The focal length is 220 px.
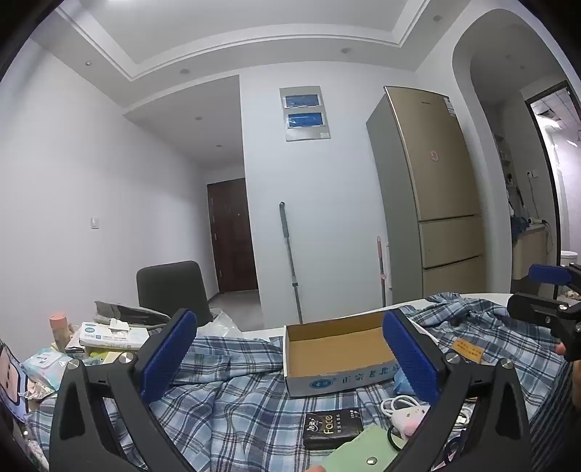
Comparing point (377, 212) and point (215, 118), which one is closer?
point (377, 212)

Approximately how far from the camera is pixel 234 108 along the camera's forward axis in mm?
2110

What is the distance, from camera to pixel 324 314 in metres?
1.52

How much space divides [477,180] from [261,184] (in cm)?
160.3

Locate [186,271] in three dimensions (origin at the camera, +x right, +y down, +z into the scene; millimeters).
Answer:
(-517, 132, 1020)

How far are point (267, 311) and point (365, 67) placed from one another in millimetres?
2254

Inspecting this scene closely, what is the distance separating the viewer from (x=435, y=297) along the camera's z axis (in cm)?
52.7

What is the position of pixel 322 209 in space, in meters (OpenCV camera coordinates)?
(0.220, -0.246, 1.512)

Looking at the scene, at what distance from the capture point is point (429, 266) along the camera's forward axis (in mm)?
1021

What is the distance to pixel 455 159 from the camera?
3.236ft

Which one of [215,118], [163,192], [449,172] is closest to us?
[449,172]

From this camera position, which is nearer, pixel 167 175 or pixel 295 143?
pixel 295 143

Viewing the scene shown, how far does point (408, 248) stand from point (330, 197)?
0.63 metres

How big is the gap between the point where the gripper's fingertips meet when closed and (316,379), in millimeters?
196

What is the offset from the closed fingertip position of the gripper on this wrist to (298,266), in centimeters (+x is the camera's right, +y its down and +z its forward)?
(5.5, 10.9, 138.8)

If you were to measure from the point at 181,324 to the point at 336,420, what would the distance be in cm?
21.0

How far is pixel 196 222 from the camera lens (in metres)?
3.55

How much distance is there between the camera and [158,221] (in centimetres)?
234.1

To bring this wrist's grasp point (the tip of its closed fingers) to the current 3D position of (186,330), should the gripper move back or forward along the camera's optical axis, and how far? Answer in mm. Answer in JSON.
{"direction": "back", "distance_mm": 38}

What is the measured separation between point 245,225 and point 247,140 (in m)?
2.73

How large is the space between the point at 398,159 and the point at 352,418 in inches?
50.66

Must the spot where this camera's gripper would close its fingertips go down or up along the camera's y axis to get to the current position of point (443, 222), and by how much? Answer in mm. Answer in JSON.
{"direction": "up", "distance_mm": 161}

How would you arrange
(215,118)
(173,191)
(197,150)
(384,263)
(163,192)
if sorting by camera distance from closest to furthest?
(384,263) → (215,118) → (163,192) → (173,191) → (197,150)

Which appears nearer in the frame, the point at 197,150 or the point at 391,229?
the point at 391,229

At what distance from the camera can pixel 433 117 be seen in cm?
97.8

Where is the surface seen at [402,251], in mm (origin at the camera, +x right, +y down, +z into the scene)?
(704, 41, 1272)

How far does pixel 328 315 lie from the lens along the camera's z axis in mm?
1521
